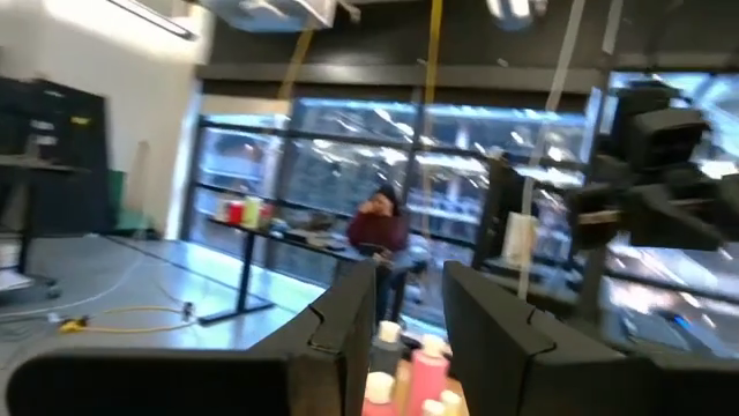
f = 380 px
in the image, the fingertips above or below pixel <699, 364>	above
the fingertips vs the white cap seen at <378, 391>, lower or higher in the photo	higher
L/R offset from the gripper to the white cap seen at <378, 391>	left 6 millimetres
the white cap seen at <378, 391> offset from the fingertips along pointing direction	204 millimetres
